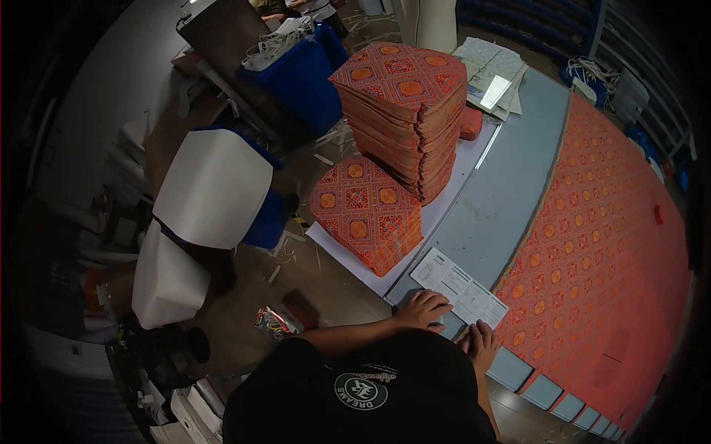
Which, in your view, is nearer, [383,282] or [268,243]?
[383,282]

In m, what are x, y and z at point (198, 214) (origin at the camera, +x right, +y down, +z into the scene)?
(-0.823, -0.023, 0.988)

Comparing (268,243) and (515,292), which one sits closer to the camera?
(515,292)

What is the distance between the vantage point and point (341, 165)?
52.6 cm

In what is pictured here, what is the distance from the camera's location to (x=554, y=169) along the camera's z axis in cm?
51.2

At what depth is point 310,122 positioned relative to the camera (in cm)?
189.6

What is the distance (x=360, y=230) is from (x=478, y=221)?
34.7cm

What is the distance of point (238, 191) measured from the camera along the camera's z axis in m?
1.106

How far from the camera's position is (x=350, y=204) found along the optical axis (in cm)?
48.7

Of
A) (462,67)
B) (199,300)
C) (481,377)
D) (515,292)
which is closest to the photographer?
(462,67)

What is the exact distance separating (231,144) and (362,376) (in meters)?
1.238

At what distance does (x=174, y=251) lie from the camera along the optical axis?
1301mm

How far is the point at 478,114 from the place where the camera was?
62.1cm

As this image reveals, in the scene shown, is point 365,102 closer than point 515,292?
Yes

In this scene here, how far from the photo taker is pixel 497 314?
46.4cm

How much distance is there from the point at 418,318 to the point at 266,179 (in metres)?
1.124

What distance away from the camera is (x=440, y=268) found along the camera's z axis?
55.8cm

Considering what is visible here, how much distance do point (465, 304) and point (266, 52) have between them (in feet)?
6.058

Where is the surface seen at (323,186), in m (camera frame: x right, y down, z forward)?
(-0.074, -0.074, 0.519)

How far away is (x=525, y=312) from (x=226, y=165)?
1.409m

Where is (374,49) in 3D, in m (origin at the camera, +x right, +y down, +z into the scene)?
(0.037, -0.339, 0.362)

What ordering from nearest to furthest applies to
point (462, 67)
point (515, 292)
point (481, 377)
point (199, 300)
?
point (462, 67) → point (481, 377) → point (515, 292) → point (199, 300)

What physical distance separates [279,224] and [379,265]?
149.4cm
